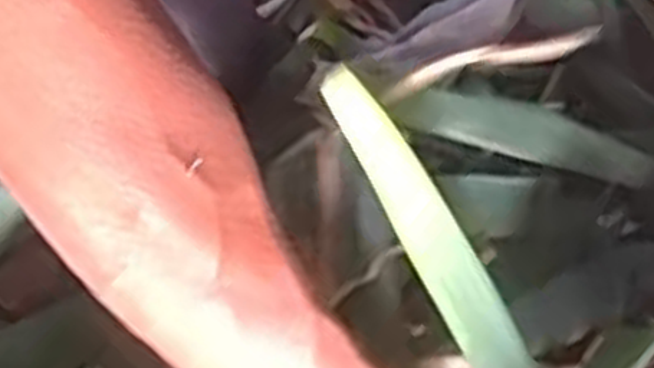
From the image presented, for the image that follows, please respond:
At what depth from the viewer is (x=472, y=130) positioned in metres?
0.620

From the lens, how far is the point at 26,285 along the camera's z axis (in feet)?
2.318

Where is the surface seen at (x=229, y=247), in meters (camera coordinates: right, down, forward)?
(-0.033, 0.022, 0.374)

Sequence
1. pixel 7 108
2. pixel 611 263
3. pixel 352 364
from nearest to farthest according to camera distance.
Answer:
pixel 7 108, pixel 352 364, pixel 611 263

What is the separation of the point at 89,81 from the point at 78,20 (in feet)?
0.062

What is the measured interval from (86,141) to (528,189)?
0.331 metres

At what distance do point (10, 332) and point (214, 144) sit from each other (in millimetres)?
384

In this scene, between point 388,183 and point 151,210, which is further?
point 388,183

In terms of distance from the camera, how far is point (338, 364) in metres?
0.403

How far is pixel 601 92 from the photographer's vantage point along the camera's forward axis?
2.293 ft

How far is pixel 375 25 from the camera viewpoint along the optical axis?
77.0 centimetres

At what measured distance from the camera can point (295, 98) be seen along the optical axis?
704 mm

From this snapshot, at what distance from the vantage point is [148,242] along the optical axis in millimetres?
362

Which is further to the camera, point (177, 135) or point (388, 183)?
point (388, 183)

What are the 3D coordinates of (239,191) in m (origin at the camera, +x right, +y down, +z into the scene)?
(-0.030, 0.003, 0.376)

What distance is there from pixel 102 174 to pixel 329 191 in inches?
8.70

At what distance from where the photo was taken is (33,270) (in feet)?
2.299

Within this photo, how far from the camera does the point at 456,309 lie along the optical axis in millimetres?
510

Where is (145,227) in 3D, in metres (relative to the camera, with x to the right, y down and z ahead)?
(-0.059, 0.014, 0.358)

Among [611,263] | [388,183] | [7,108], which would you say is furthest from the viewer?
[611,263]

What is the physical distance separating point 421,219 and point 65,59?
8.25 inches

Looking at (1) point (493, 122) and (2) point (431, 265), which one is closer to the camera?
(2) point (431, 265)
